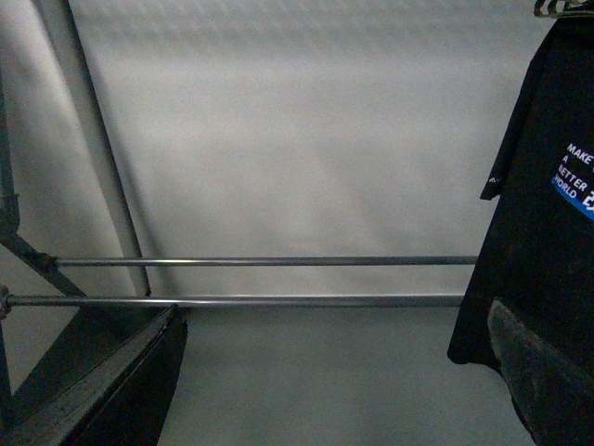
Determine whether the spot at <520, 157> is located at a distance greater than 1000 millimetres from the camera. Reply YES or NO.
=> NO
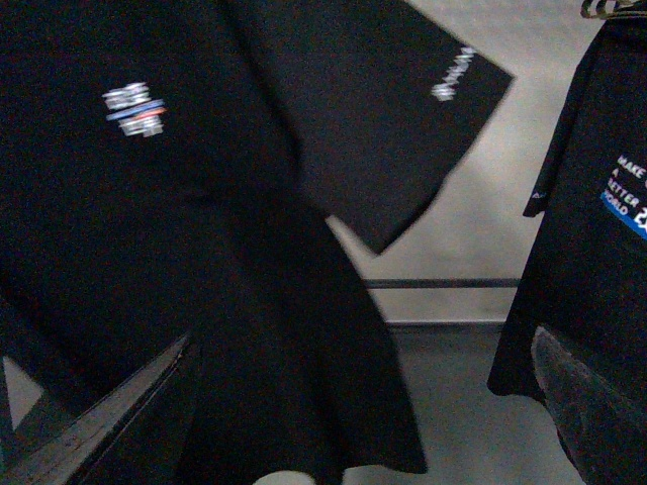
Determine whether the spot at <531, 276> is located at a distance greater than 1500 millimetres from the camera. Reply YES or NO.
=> NO
